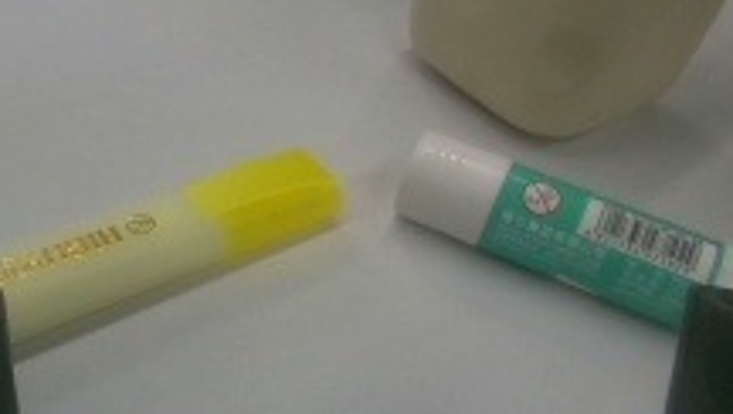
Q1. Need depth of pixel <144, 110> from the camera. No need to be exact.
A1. Seen from the camera, pixel <144, 110> lies at a depth of 0.24 m.

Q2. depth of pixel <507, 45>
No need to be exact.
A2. Along the camera's viewing axis, pixel <507, 45> is 0.25 m out.

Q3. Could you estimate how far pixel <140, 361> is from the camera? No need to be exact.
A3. The estimated depth of pixel <140, 361> from the camera is 0.17 m.

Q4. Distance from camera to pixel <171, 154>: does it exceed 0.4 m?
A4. Nope.

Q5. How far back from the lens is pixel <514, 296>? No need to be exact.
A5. From the viewpoint of this photo, pixel <514, 296> is 0.21 m away.

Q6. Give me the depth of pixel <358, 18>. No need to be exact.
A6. Pixel <358, 18> has a depth from the camera of 0.31 m.

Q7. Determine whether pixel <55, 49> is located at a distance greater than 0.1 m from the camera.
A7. Yep.

